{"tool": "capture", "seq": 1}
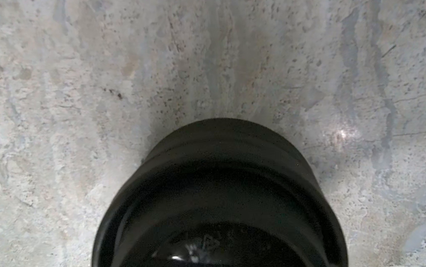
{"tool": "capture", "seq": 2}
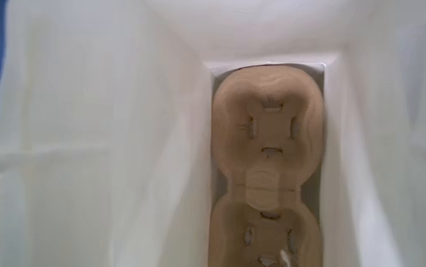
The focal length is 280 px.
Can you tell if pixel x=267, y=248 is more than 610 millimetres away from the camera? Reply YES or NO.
NO

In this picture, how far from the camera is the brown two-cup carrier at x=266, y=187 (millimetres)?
273 millimetres

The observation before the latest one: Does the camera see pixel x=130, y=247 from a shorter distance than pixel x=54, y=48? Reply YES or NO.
YES

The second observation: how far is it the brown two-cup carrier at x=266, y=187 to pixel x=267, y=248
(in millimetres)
65 millimetres

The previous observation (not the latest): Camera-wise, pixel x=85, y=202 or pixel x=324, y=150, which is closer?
pixel x=324, y=150

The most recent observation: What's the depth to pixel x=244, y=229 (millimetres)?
292 millimetres

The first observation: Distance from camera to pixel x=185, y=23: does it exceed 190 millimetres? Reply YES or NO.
NO

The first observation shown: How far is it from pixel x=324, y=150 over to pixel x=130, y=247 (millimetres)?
86 millimetres

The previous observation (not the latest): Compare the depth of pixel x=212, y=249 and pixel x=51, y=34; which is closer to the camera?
pixel x=212, y=249

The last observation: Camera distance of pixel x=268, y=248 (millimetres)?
290 millimetres

